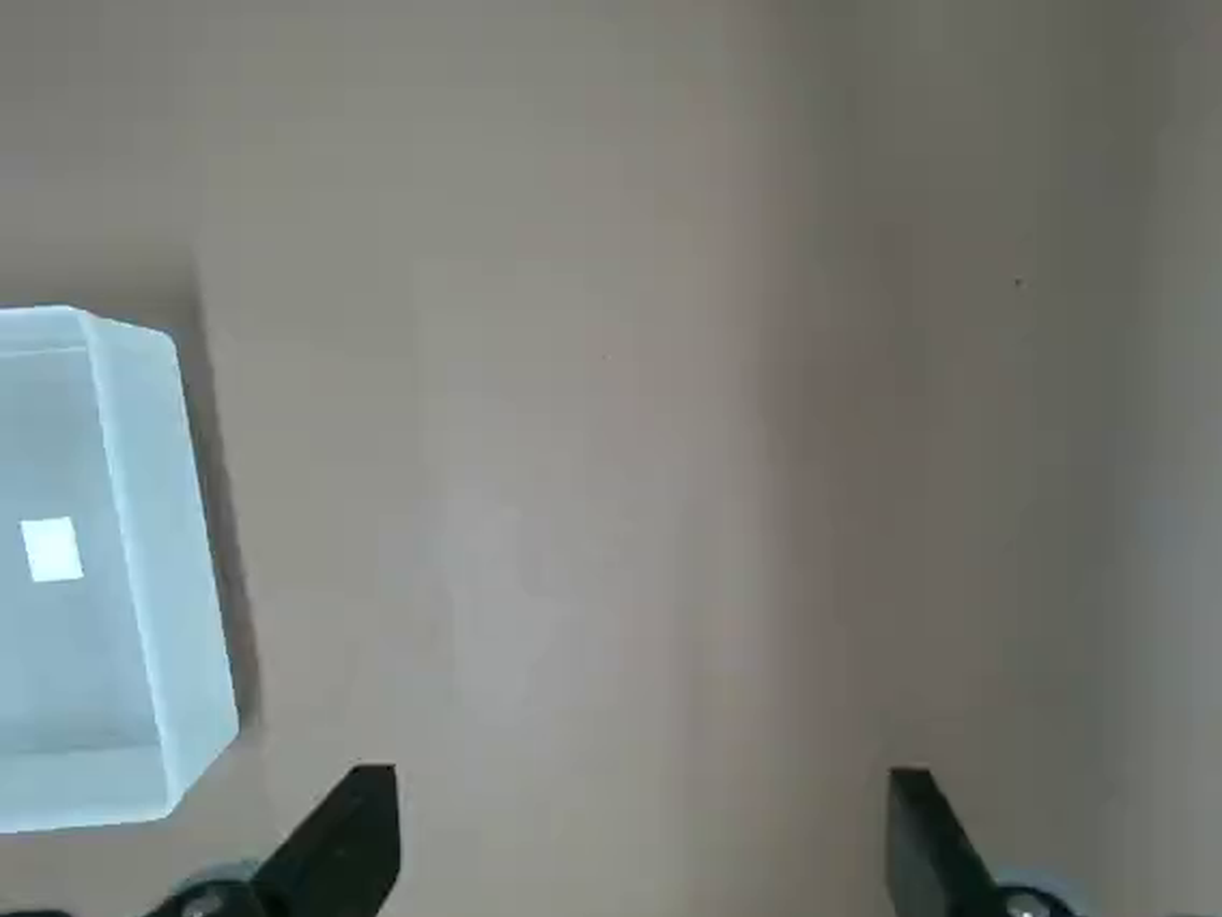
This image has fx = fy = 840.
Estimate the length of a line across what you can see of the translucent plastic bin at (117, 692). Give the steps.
Actual size ≈ 31.3 cm
Opposite edges: (119, 323), (119, 821)
Size in the image = 821 − 323 = 498 px
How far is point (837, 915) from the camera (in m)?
0.66
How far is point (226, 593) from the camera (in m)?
0.61
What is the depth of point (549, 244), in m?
0.58
